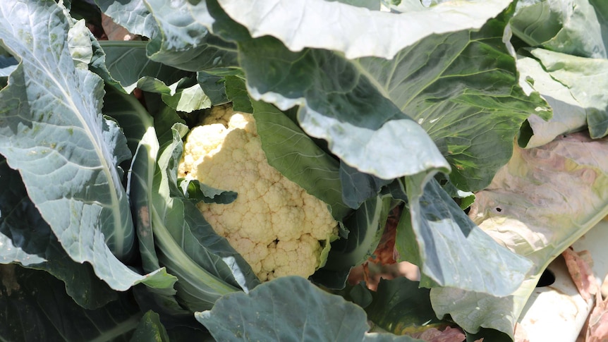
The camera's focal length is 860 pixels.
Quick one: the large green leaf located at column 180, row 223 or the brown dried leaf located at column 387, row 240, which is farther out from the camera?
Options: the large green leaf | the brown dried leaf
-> the brown dried leaf
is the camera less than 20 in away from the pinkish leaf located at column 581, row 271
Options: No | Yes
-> No
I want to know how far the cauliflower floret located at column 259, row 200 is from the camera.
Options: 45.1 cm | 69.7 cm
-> 69.7 cm
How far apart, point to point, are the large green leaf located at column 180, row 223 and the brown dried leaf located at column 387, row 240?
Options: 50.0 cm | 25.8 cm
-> 25.8 cm
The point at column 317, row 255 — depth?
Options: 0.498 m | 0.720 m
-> 0.720 m
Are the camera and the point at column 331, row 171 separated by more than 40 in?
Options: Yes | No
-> No
